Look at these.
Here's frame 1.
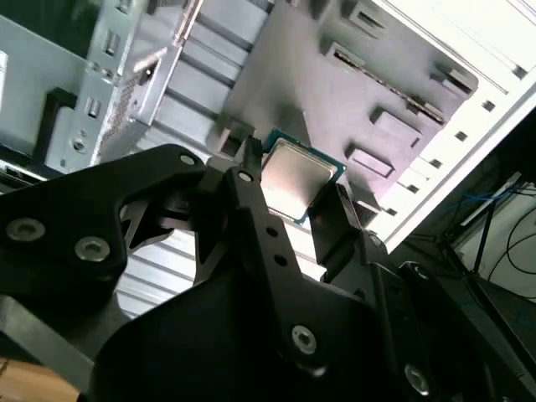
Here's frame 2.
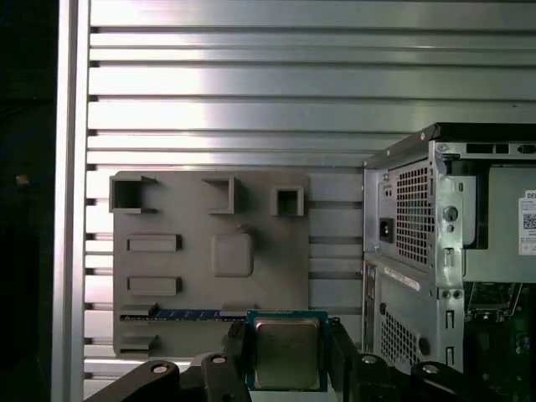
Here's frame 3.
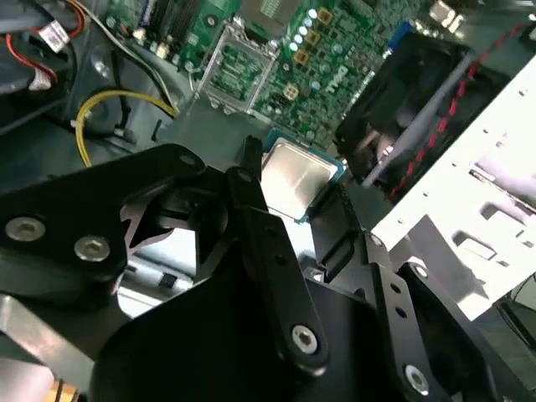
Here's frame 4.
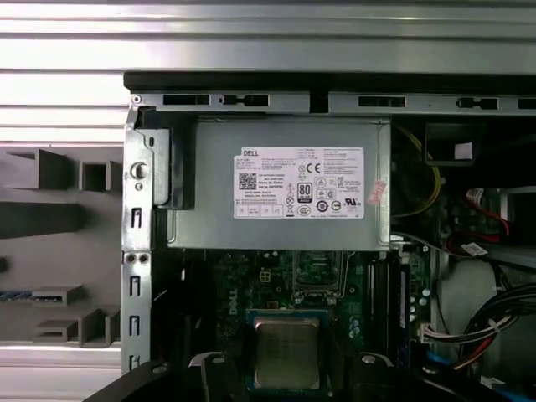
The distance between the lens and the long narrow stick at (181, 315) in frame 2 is 35.2 cm.
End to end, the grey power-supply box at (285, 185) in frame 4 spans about 11.6 cm.
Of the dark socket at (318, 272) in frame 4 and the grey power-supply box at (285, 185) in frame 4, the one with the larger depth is the dark socket.
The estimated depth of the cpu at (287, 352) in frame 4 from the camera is 14.7 cm.
